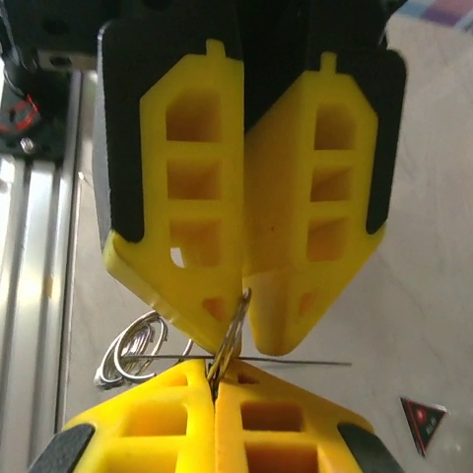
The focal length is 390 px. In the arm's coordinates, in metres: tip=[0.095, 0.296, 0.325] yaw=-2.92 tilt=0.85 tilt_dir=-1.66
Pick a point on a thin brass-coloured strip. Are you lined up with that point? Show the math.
Thin brass-coloured strip: at (228, 345)
Going straight down, the gripper lands at: (108, 378)
Offset right in the picture ≈ -0.002 m
Offset up in the picture ≈ 0.009 m
Picture right, in the arm's axes = (cos(yaw), sin(yaw)) = (cos(-2.92), sin(-2.92)) = (-0.976, -0.220)
Picture up, in the arm's axes = (-sin(yaw), cos(yaw)) = (0.220, -0.976)
Move = offset right * picture right + offset up * picture up = -0.002 * (-0.976, -0.220) + 0.009 * (0.220, -0.976) = (0.004, -0.008) m
New position = tip + move = (0.095, 0.296) + (0.004, -0.008) = (0.099, 0.288) m
Distance to move = sqrt(0.004^2 + (-0.008)^2) = 0.009 m
Lined up (within 0.02 m)? 0.009 < 0.02, so yes
